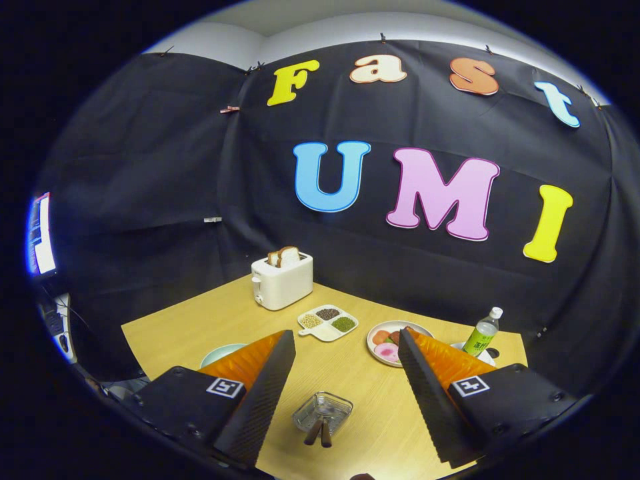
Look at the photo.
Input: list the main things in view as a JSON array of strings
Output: ["toaster", "bread", "divided dish", "plate of food", "bottle", "wire basket", "table", "black curtain", "colourful letters", "gripper fingers"]
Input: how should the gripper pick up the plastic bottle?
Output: Gently around the body, kept upright
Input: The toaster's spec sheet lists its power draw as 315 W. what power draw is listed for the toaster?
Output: The toaster's listed power draw is 315 W.
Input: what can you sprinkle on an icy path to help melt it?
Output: Salt
Input: Give the depth of the green bottle located at (483, 331) relative to the camera. Use mm. Leave out the unit.
Output: 345
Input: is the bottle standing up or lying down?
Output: The bottle is standing upright.
